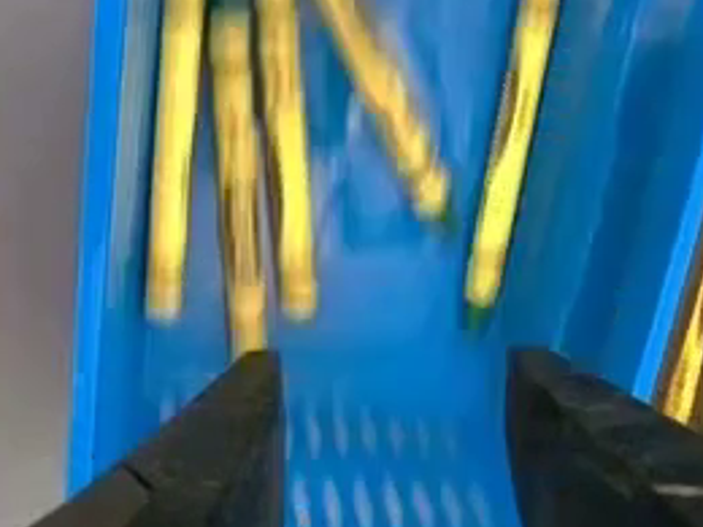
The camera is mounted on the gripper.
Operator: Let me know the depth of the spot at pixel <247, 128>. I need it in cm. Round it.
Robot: Roughly 19cm
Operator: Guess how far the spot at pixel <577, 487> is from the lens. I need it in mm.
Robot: Roughly 84mm
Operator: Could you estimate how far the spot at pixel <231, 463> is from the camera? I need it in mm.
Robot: Roughly 75mm
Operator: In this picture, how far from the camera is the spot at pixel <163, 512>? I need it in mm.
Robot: Roughly 66mm
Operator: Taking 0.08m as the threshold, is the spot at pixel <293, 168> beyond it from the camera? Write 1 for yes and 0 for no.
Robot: 1
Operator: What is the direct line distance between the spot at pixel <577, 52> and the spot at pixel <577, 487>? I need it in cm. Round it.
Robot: Roughly 14cm
